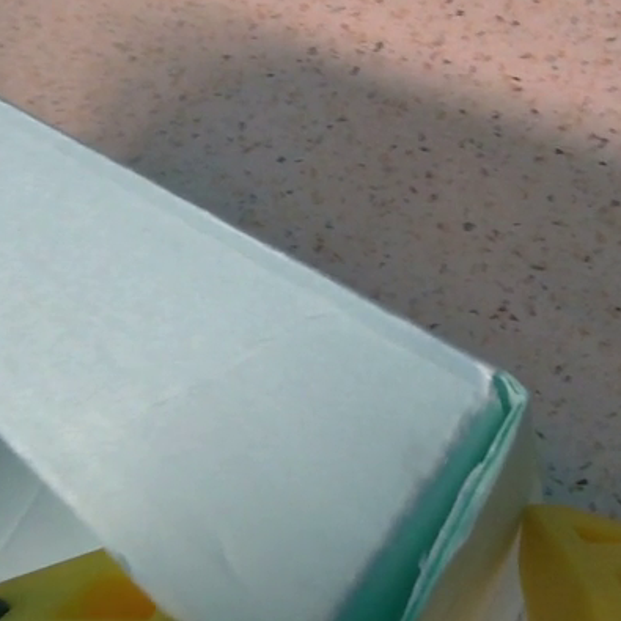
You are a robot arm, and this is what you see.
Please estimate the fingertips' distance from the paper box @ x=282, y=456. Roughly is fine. 3 centimeters.
